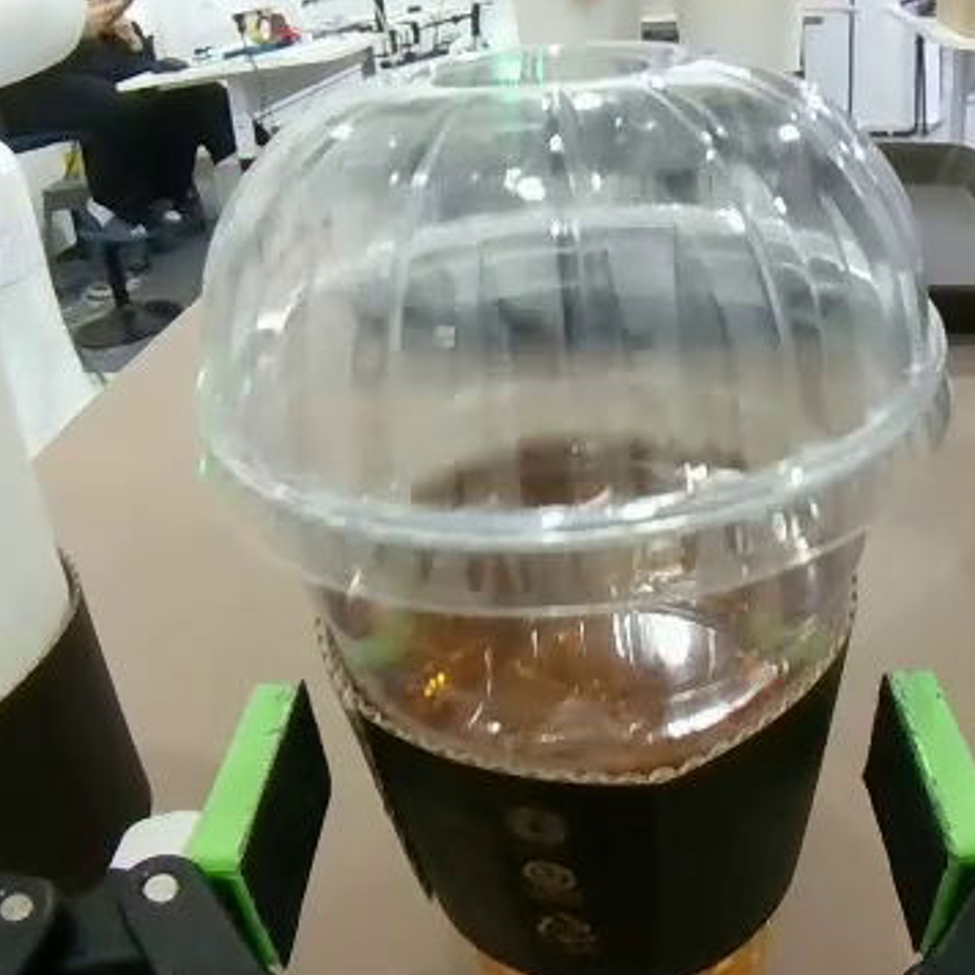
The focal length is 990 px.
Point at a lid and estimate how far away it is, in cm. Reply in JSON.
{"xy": [623, 264], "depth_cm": 8.5}
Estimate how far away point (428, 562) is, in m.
0.08
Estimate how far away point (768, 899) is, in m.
0.14
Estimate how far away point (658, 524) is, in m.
0.08
